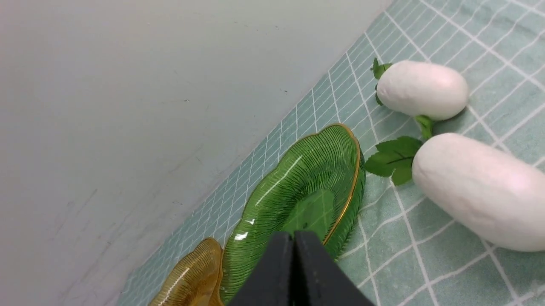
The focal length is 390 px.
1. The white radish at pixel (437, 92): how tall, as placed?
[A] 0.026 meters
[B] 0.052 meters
B
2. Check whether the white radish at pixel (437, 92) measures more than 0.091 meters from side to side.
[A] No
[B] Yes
A
